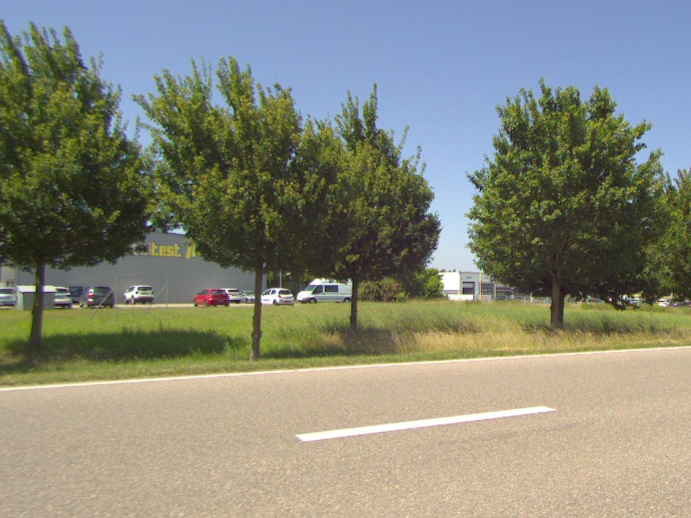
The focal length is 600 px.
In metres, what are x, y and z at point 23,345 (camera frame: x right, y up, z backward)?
(-8.74, -2.30, -17.70)

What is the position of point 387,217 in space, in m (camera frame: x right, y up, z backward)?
(1.56, 1.46, -21.84)

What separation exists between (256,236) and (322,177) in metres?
2.09

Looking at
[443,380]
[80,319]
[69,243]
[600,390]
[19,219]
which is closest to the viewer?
[600,390]

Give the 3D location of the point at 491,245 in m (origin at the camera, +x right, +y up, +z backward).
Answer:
(5.13, 0.45, -20.66)

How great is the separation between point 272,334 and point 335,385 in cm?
1330

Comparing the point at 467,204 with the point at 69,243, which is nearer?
the point at 69,243

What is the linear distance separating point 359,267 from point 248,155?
9292mm

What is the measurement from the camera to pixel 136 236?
1867 centimetres

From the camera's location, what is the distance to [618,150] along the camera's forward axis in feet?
55.9

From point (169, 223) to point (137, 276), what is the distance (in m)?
48.0

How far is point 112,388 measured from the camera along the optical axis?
7860mm

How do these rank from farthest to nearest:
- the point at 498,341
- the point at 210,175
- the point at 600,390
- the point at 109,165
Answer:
the point at 109,165 > the point at 210,175 > the point at 498,341 > the point at 600,390

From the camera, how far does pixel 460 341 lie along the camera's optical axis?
45.5 feet

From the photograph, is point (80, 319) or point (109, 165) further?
point (80, 319)

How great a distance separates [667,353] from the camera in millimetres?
10986

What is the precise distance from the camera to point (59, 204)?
54.9 feet

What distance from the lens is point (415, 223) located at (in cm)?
1998

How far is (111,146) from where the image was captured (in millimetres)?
17155

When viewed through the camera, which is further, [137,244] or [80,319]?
[80,319]

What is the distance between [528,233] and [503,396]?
452 inches

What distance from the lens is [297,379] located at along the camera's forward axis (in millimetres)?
8358

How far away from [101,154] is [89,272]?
149 ft
